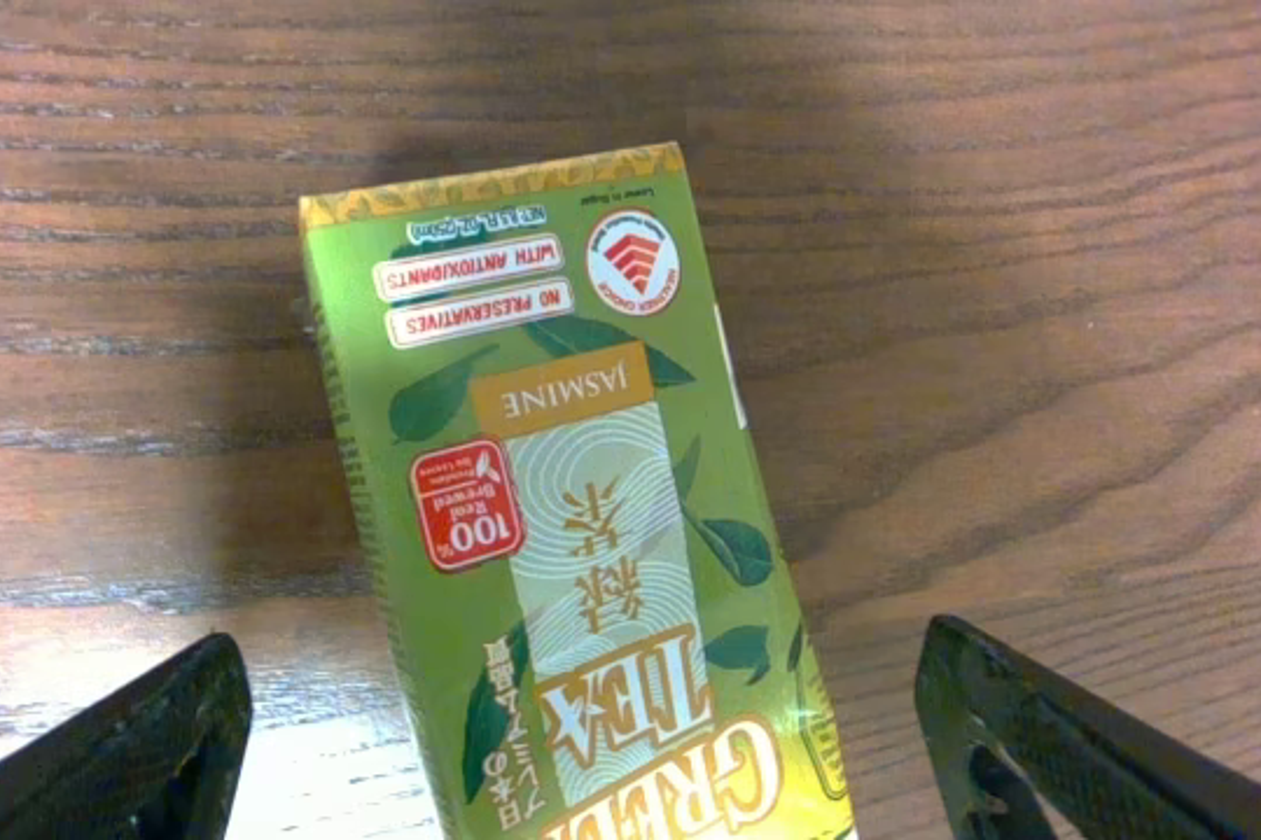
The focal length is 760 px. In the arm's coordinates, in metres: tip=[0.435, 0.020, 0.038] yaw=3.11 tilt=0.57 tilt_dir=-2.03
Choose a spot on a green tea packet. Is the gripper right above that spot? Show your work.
Green tea packet: pixel (624, 715)
Where the gripper would land: (558, 686)
Error right in the image ≈ 0.009 m
Error up in the image ≈ -0.005 m
Image right, in the arm's axes = (cos(yaw), sin(yaw)) = (cos(3.11), sin(3.11)) = (-1.000, 0.032)
Image up, in the arm's axes = (-sin(yaw), cos(yaw)) = (-0.032, -1.000)
Move = error right × image right + error up × image up = 0.009 × (-1.000, 0.032) + (-0.005) × (-0.032, -1.000) = (-0.009, 0.005) m
New position = tip + move = (0.435, 0.020) + (-0.009, 0.005) = (0.426, 0.025) m
Length of the move = √((-0.009)² + 0.005²) = 0.010 m
Lined up (within 0.02 m)? 0.010 < 0.02, so yes
